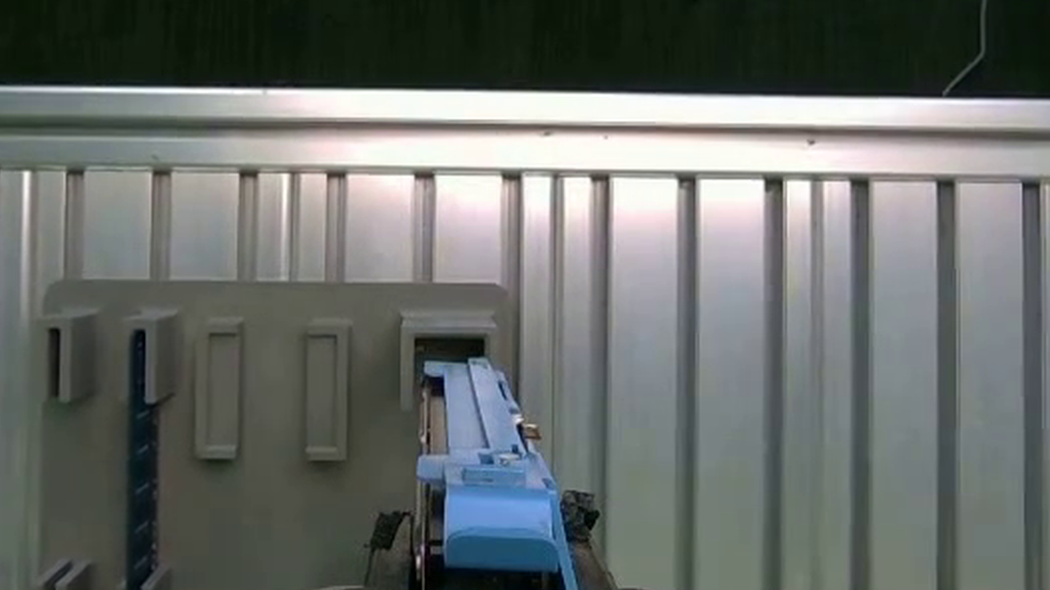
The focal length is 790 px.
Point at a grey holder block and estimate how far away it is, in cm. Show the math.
Location: (327, 333)
Edges: (327, 319), (327, 459)
Size in the image = 459 - 319 = 140 px
True size ≈ 5.9 cm
Distance from the camera = focal length * true size / size in the image = 790 * 5.9 / 140 = 33.3 cm
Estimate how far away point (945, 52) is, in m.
1.165
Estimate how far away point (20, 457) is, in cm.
35.1
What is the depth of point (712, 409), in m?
0.355
